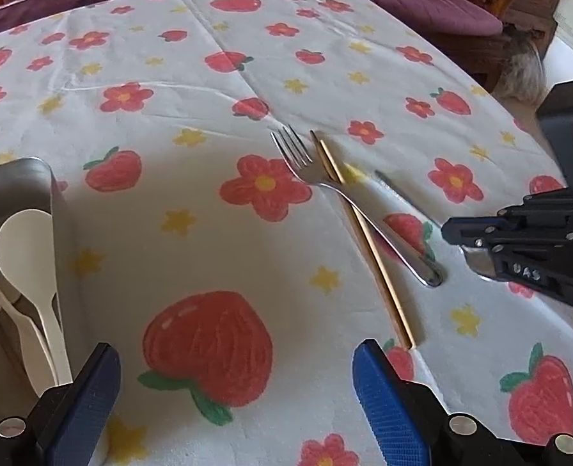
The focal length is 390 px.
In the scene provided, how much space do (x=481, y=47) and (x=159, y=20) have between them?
0.99m

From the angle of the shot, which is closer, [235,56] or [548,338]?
[548,338]

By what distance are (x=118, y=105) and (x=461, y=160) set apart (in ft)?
1.14

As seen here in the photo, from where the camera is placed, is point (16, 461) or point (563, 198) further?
point (563, 198)

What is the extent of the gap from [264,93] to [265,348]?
26.0 cm

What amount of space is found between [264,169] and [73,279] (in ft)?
0.57

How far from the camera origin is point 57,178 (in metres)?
0.29

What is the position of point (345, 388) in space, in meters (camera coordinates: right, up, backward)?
(0.037, -0.093, -0.224)

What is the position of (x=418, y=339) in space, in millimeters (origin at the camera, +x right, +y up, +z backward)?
(90, -70, -249)

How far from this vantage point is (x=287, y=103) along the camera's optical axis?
37.8 centimetres

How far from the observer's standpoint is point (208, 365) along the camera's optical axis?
8.72 inches

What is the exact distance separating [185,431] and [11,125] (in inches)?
13.55

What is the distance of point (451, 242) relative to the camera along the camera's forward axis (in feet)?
0.94

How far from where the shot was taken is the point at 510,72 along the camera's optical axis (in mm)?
1419

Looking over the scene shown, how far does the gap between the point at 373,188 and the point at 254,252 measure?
0.12 m

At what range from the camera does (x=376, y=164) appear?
34.1 cm

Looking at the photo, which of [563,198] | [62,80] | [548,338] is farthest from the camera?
[62,80]

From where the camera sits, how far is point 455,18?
2.945 feet

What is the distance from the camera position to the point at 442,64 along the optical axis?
48.9 cm

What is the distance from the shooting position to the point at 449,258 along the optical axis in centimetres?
29.3

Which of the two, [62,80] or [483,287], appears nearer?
[483,287]

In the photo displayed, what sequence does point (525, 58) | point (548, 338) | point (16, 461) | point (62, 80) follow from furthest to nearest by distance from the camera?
point (525, 58)
point (62, 80)
point (548, 338)
point (16, 461)

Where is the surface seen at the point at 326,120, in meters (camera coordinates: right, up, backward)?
(0.040, 0.109, -0.370)
